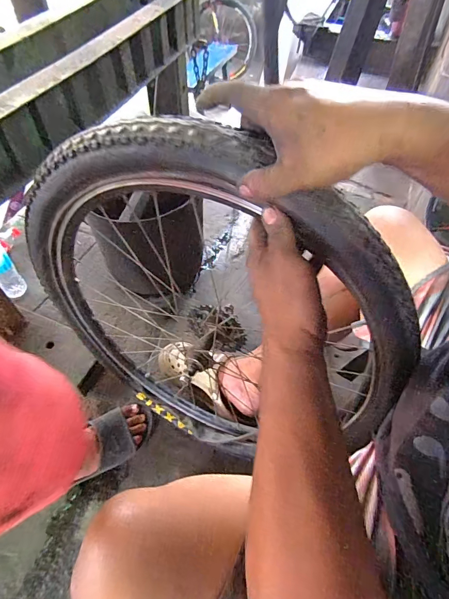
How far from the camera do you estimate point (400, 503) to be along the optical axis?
328mm

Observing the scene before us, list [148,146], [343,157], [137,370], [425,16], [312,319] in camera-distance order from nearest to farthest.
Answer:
[343,157] → [312,319] → [148,146] → [137,370] → [425,16]

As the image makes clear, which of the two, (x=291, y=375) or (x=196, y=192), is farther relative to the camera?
(x=196, y=192)

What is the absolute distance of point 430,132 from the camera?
0.895 feet

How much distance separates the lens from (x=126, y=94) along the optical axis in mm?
890

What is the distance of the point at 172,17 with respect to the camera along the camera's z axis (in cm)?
97.7

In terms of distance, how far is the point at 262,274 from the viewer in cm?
31.7

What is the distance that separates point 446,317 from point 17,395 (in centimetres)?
55.2

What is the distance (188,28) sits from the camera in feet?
3.48

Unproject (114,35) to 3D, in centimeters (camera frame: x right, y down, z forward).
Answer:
(-25.3, -60.7, 81.9)

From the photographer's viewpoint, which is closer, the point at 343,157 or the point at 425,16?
the point at 343,157

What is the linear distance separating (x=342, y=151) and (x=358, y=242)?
3.48 inches

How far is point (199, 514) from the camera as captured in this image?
11.84 inches

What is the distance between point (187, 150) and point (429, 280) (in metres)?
0.43

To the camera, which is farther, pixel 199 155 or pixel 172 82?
pixel 172 82

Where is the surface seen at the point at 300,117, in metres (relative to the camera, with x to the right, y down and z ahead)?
(0.059, -0.141, 0.278)

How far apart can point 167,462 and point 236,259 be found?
618mm

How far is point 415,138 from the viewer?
273 millimetres

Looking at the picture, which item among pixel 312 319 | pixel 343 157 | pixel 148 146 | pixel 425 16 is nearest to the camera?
pixel 343 157

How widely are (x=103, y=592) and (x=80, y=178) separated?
0.40m

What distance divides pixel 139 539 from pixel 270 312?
20.8 centimetres

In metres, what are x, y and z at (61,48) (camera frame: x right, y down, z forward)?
(-0.399, -0.614, 0.871)

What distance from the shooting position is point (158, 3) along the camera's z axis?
3.220ft
